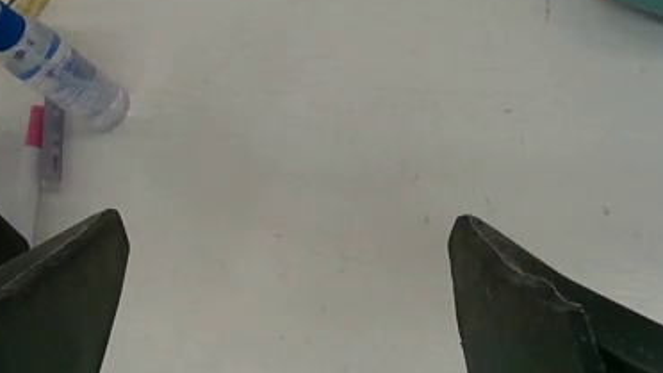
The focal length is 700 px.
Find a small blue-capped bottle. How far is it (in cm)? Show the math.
Pixel: (32, 50)
Edge pixels: (15, 75), (48, 27)
Size in the image = √((48 - 15)² + (75 - 27)²) = 58 px
Actual size ≈ 3.1 cm
Depth = focal length × actual size / size in the image = 700 × 3.1 / 58 = 37.4 cm
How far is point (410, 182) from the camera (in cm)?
35.3
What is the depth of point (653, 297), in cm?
29.5
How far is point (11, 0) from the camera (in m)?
0.488
